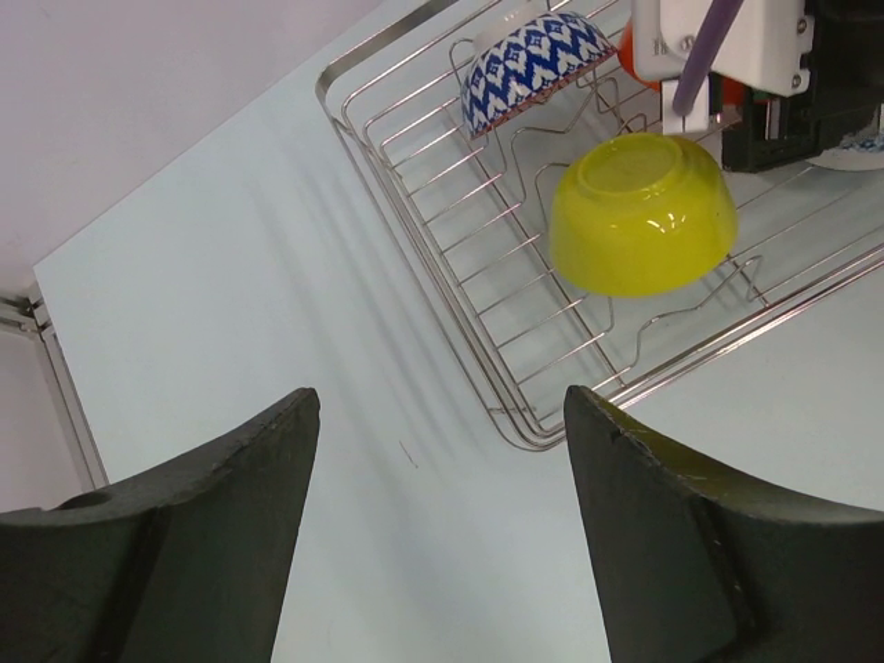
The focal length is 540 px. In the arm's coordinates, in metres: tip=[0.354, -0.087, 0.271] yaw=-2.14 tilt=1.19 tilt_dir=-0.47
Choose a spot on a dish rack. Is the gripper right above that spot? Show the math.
Dish rack: at (484, 297)
Spot straight below the gripper: (534, 458)
Gap right in the picture ~ -0.030 m
Gap up in the picture ~ 0.123 m
Picture right, in the arm's axes = (cos(yaw), sin(yaw)) = (cos(-2.14), sin(-2.14)) = (-0.539, -0.842)
Picture up, in the arm's axes = (-sin(yaw), cos(yaw)) = (0.842, -0.539)
Move = gap right * picture right + gap up * picture up = -0.030 * (-0.539, -0.842) + 0.123 * (0.842, -0.539) = (0.120, -0.041) m
New position = tip + move = (0.354, -0.087) + (0.120, -0.041) = (0.474, -0.128) m
Distance to move = sqrt(0.120**2 + (-0.041)**2) = 0.127 m
Lined up (within 0.02 m)? 0.127 >= 0.02, so no
